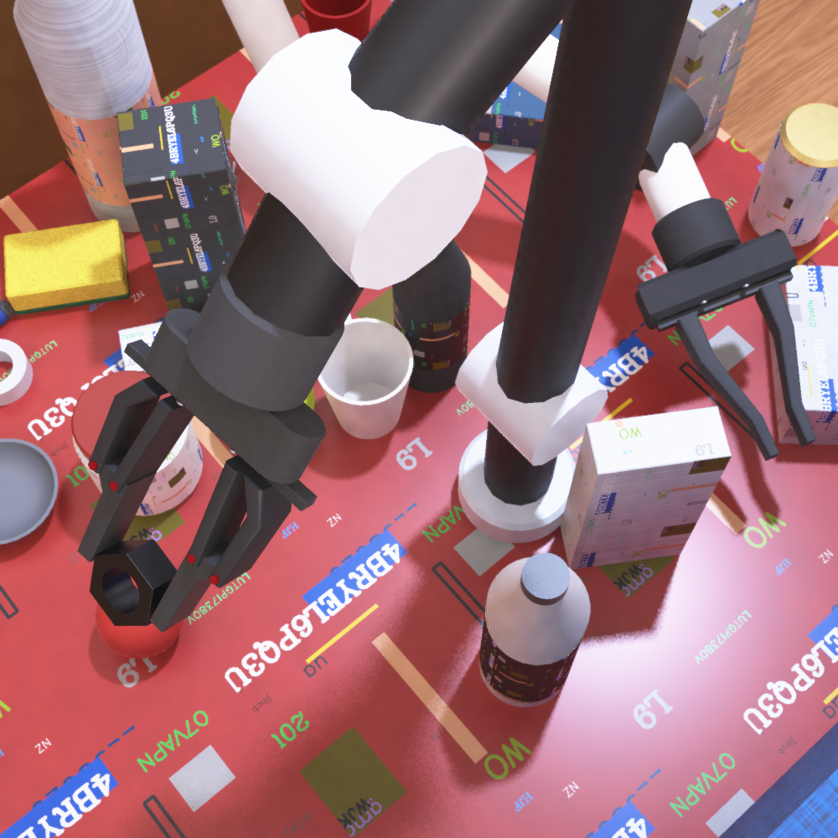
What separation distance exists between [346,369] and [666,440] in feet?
1.005

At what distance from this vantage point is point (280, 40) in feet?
3.316

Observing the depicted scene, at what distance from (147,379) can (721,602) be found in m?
0.556

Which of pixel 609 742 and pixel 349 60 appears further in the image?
pixel 609 742

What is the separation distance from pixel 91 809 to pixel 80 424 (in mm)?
280

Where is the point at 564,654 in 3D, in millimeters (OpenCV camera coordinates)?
(96, 155, 828)

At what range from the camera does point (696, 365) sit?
0.966m

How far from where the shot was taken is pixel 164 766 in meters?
0.924

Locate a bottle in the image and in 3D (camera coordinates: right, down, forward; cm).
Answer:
(436, 318), at (1.3, -7.5, 94.8)

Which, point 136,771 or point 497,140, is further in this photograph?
point 497,140

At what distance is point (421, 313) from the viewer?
943mm

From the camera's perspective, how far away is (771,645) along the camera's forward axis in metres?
0.960

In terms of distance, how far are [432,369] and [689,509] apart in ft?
0.791

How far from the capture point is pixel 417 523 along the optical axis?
1.007 metres

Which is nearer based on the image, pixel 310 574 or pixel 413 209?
pixel 413 209

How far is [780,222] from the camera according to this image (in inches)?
42.81

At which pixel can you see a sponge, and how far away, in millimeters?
[65,266], 1077 millimeters

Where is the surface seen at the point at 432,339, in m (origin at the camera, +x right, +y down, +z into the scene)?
(0.011, -0.061, 0.976)

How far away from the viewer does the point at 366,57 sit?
18.79 inches
